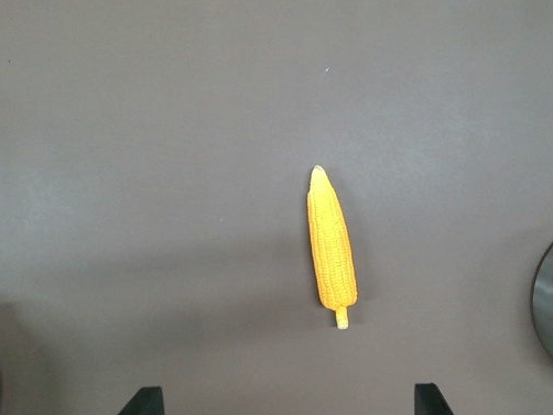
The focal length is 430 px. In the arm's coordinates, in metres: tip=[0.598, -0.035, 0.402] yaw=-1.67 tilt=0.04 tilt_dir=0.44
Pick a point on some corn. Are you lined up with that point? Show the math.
Corn: at (332, 254)
Where the gripper would land: (314, 259)
Gap right in the image ≈ 0.022 m
Gap up in the image ≈ 0.007 m
Image right, in the arm's axes = (cos(yaw), sin(yaw)) = (cos(-1.67), sin(-1.67)) = (-0.099, -0.995)
Image up, in the arm's axes = (-sin(yaw), cos(yaw)) = (0.995, -0.099)
Move = gap right * image right + gap up * image up = 0.022 * (-0.099, -0.995) + 0.007 * (0.995, -0.099) = (0.005, -0.023) m
New position = tip + move = (0.598, -0.035) + (0.005, -0.023) = (0.603, -0.058) m
Length of the move = sqrt(0.005^2 + (-0.023)^2) = 0.024 m
Lined up (within 0.02 m)? 0.024 >= 0.02, so no
